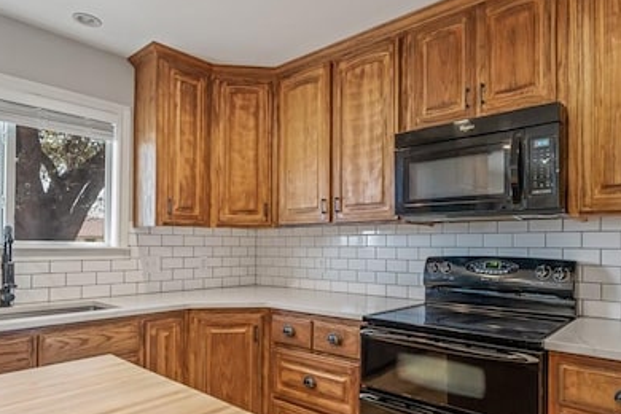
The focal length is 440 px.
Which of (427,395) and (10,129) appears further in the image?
(10,129)

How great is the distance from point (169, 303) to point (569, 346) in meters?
2.02

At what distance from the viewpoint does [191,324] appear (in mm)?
2557

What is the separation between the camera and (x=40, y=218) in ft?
8.85

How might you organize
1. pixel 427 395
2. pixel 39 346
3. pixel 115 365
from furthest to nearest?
pixel 39 346 > pixel 427 395 > pixel 115 365

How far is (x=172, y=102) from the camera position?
291cm

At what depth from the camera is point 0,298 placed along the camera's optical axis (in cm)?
242

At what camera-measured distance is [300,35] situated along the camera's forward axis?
264cm

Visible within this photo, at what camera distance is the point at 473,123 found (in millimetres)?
1944

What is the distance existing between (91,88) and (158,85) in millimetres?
387

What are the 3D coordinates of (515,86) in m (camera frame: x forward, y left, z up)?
(1.92, -0.92, 0.53)

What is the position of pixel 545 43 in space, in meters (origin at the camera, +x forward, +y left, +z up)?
(1.85, -1.01, 0.69)

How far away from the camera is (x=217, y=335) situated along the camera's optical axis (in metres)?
2.55

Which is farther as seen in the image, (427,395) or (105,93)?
(105,93)

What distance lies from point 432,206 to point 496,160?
1.19 ft

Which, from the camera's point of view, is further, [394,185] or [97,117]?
[97,117]

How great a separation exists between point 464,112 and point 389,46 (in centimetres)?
63

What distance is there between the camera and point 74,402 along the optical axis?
0.92 meters

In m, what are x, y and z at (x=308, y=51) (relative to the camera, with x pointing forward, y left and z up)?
(2.84, -0.01, 0.94)

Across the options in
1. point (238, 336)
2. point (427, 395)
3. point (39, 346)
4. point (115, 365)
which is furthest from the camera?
point (238, 336)

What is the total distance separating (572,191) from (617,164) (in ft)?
0.60

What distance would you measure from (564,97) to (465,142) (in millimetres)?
430

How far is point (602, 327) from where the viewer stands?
164 centimetres
